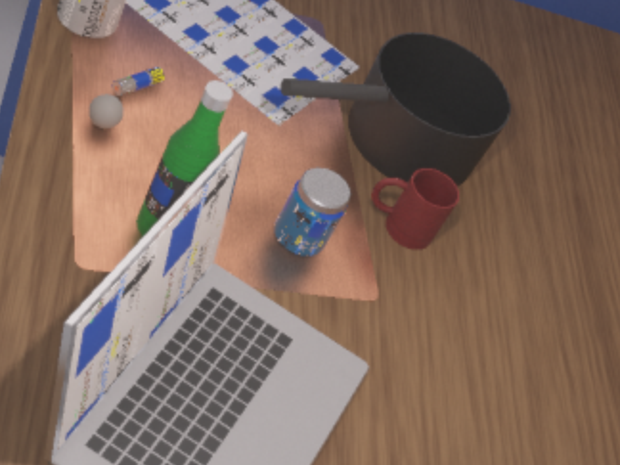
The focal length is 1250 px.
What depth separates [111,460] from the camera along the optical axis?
50.08 inches

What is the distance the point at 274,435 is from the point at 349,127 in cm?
53.5

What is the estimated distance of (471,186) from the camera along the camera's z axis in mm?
1758

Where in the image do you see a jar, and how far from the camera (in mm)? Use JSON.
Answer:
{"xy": [312, 211], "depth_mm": 1498}

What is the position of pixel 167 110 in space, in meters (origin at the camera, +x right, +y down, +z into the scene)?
(-0.185, -0.160, 1.637)

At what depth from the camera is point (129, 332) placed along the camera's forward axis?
4.214 ft

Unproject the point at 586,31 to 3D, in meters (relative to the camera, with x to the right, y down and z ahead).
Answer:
(0.477, -0.346, 2.131)

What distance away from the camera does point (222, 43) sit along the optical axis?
1.763 meters

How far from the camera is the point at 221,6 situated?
1814 mm

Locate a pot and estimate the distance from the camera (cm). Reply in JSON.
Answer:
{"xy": [429, 92], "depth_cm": 182.9}

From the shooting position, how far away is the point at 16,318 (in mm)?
1354

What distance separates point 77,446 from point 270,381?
23.5cm

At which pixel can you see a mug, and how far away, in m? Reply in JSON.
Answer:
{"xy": [412, 211], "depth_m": 1.592}

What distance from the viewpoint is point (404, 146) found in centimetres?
166.2

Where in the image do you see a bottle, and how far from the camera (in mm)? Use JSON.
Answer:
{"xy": [186, 155], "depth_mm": 1385}

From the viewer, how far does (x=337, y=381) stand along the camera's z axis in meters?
1.437
